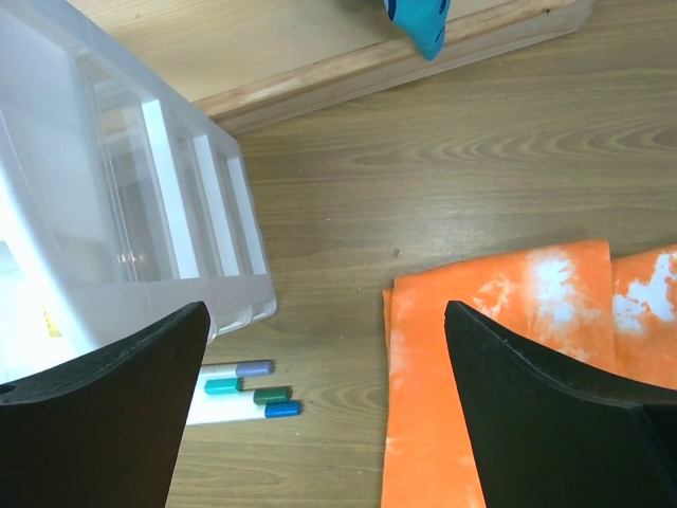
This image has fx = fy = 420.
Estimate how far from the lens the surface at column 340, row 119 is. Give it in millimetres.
Its depth is about 377 millimetres.
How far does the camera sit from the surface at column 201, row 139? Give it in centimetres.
That's 30.8 centimetres.
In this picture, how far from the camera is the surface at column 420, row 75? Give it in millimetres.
About 361 millimetres from the camera.
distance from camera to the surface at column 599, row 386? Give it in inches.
Around 2.8 inches.
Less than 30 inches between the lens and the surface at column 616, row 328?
yes
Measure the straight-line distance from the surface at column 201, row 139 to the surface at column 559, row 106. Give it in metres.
They're about 0.298 metres apart.
